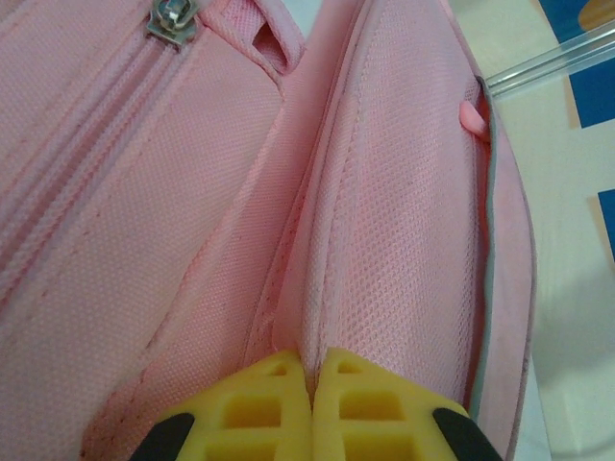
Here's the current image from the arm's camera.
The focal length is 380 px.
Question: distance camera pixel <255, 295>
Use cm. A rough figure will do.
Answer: 11 centimetres

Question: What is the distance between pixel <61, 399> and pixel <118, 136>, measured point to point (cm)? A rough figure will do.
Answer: 6 centimetres

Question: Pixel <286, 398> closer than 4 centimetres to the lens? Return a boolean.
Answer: False

